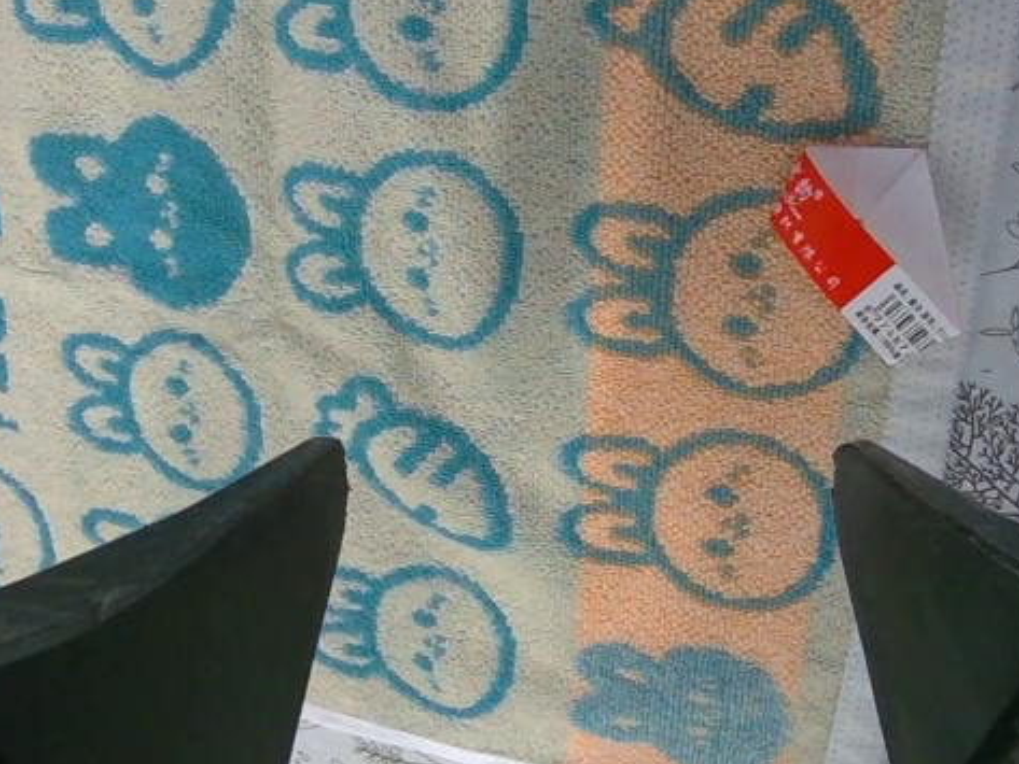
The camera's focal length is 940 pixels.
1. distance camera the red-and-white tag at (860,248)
It's 0.191 m away.
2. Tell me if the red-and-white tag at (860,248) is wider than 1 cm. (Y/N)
Y
